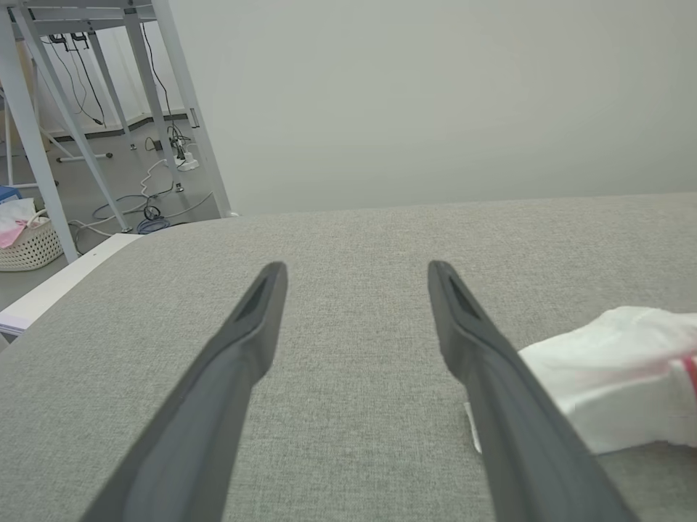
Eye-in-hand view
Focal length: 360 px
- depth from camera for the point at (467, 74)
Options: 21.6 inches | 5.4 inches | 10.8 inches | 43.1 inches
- 21.6 inches
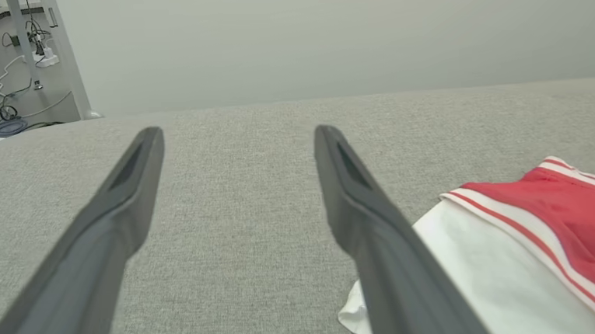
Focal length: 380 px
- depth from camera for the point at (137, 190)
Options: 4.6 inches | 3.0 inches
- 3.0 inches
